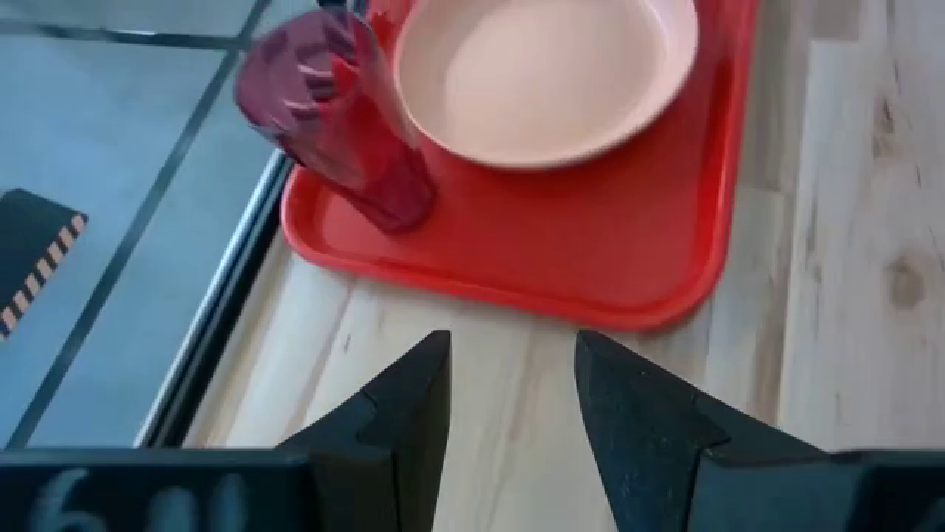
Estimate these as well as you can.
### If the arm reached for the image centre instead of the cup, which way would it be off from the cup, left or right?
right

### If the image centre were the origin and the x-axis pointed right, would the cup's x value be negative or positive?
negative

